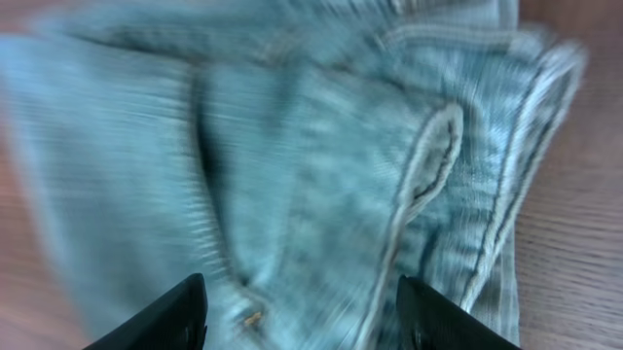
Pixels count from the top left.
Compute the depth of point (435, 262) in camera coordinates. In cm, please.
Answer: 13.8
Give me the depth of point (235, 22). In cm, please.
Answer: 15.9
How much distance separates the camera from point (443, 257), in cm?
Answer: 13.8
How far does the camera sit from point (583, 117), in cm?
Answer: 12.3
